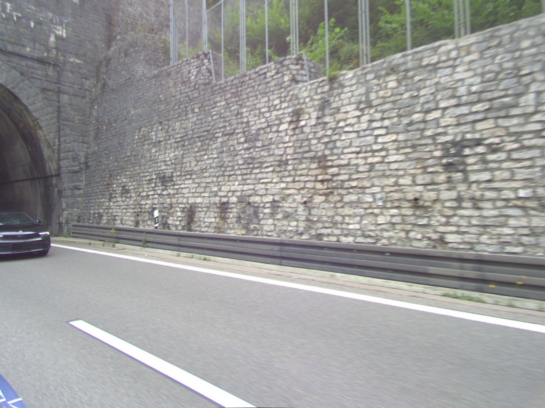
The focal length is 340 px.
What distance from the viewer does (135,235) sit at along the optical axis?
12.1 meters

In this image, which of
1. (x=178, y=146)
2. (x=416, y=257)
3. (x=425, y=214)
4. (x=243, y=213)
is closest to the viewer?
(x=416, y=257)

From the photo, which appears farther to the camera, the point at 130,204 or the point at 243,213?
the point at 130,204

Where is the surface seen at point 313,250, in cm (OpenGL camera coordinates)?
(89, -101, -759)

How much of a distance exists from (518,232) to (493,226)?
39cm

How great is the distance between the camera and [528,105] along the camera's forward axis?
6022 mm

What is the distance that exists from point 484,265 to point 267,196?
5215 mm

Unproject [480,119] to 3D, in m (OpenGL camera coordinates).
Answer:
(3.84, 1.52, -6.48)

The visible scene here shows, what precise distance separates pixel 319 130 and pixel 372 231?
2941mm

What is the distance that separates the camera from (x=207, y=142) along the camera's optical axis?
37.1ft

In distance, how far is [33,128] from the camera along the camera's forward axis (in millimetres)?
16238

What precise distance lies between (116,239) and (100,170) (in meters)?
4.53

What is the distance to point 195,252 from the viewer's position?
994 centimetres

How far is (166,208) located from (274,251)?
18.4 feet

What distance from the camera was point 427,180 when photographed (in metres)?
6.78

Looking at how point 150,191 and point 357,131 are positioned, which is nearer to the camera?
point 357,131

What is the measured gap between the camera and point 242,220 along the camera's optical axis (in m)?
9.68

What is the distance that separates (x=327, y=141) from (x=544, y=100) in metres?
4.09

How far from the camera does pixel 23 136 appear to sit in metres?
17.2

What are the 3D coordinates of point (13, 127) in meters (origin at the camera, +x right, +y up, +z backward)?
(-13.77, 3.97, -17.40)

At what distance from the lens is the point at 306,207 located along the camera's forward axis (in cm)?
846

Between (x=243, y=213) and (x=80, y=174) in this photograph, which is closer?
(x=243, y=213)

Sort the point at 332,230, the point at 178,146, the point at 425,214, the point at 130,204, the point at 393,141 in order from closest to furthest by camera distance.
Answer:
the point at 425,214, the point at 393,141, the point at 332,230, the point at 178,146, the point at 130,204
